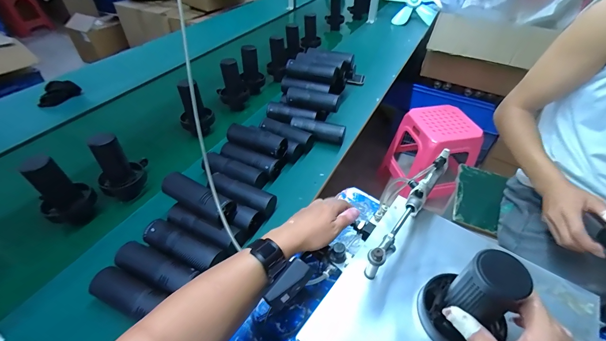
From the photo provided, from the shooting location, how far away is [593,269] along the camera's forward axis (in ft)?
1.917

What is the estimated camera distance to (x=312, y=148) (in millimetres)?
838

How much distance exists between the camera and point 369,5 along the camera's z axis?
1711 mm

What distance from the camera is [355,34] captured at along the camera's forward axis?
1.647m

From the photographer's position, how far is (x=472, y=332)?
12.02 inches

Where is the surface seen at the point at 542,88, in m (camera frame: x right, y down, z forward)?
(0.526, -0.180, 0.627)

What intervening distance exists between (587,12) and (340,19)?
1257 millimetres

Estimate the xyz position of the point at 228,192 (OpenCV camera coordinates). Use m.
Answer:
(-0.167, 0.050, 0.643)

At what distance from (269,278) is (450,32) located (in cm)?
158.2

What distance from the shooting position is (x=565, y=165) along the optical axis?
2.134ft

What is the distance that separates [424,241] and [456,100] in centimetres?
151.3

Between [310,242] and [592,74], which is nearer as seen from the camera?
[310,242]

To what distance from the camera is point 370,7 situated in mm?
1706

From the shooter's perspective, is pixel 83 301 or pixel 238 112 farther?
pixel 238 112

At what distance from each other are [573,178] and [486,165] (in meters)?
1.224

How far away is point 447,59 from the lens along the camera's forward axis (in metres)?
1.572

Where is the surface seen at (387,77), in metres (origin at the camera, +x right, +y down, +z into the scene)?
(0.349, -0.383, 1.177)

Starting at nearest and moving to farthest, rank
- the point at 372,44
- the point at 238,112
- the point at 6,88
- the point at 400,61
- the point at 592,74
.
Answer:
1. the point at 592,74
2. the point at 238,112
3. the point at 400,61
4. the point at 372,44
5. the point at 6,88

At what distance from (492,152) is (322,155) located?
4.647 feet

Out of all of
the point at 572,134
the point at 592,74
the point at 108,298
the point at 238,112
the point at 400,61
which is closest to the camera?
the point at 108,298

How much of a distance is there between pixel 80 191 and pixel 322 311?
0.639m

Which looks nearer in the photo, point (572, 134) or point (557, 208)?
point (557, 208)

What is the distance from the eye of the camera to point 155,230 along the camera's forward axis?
22.23 inches
